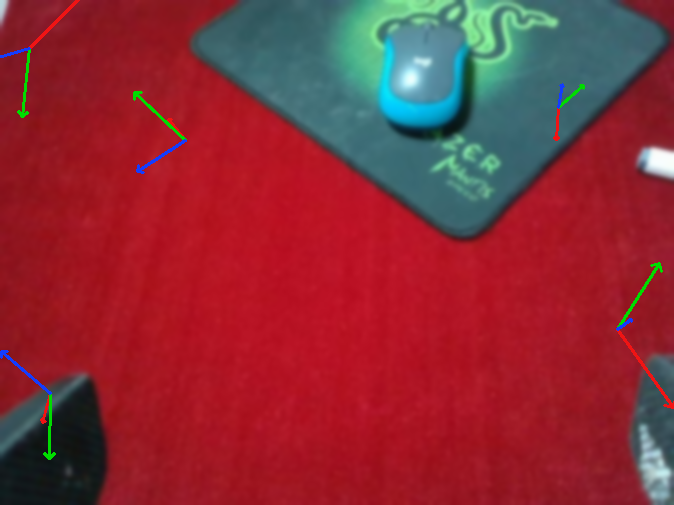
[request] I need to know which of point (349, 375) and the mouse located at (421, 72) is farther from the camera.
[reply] mouse located at (421, 72)
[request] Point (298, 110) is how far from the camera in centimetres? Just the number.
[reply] 45.3
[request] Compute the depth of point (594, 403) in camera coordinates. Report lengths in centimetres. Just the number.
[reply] 11.0
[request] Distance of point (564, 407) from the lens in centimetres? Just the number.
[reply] 34.3
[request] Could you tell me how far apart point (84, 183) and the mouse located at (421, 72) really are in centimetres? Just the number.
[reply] 23.5
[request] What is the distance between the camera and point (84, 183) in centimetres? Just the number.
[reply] 42.9
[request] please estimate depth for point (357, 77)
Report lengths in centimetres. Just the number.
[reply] 46.6
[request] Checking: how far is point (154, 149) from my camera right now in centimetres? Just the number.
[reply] 44.2
